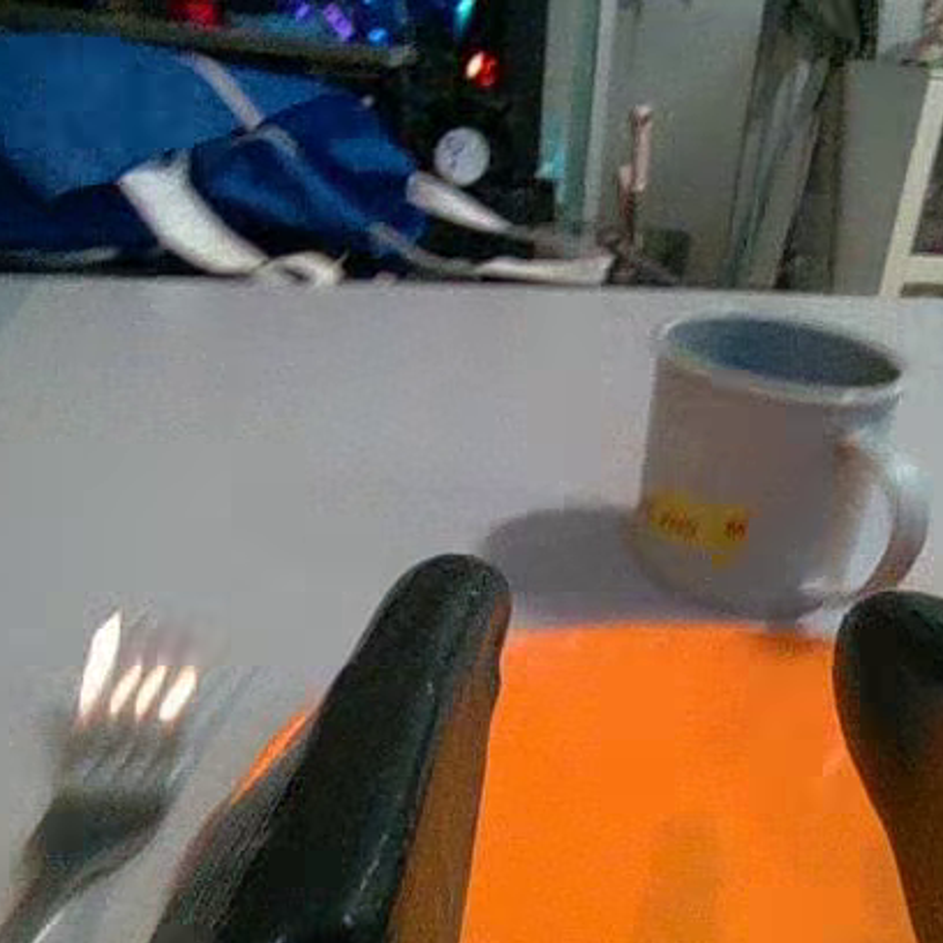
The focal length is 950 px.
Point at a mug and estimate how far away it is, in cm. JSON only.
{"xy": [773, 410], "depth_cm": 27.5}
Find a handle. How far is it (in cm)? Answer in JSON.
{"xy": [865, 451], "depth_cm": 27.2}
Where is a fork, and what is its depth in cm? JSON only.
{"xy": [121, 761], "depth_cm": 20.9}
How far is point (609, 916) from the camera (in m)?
0.194
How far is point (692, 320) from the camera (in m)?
0.324
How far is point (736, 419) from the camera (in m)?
0.280
